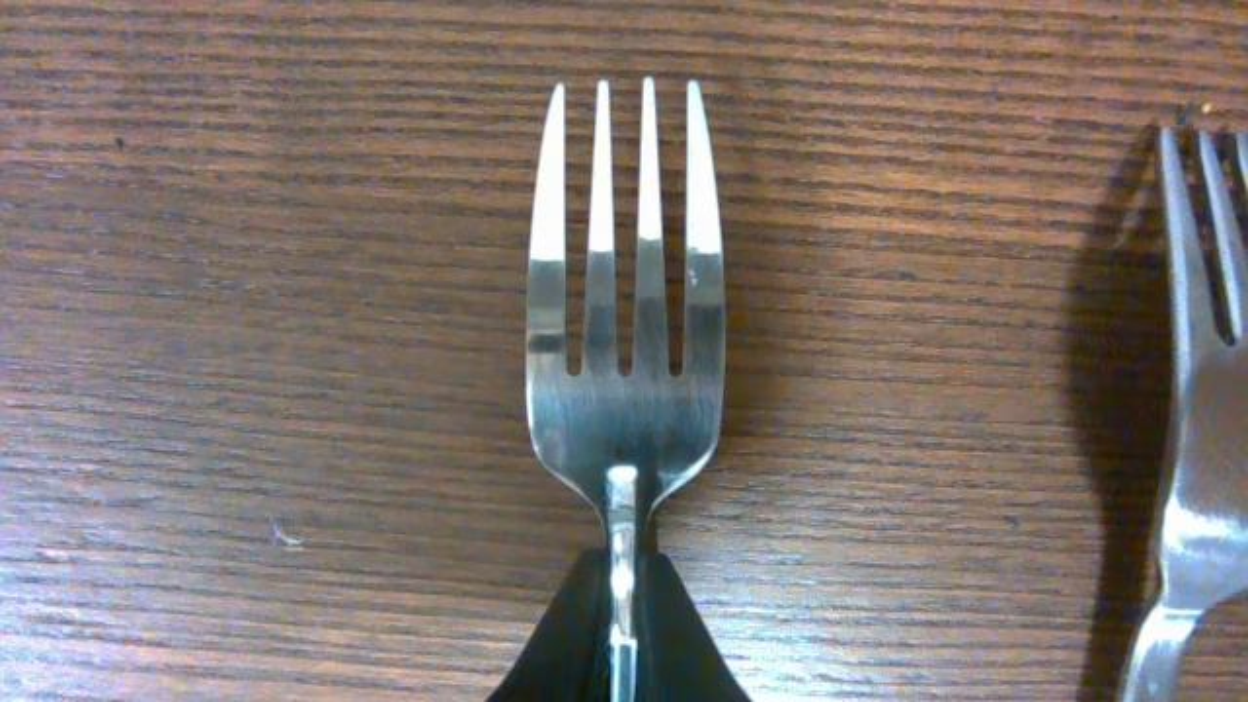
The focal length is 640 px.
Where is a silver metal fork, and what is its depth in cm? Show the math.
Pixel: (621, 428)
Edge pixels: (527, 389), (722, 389)
Size in pixels = 722 - 527 = 195 px
Actual size ≈ 2.8 cm
Depth = focal length · actual size / size in pixels = 640 · 2.8 / 195 = 9.2 cm
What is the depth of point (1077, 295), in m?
0.10
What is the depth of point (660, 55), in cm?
9.3
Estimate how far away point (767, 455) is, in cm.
9.7
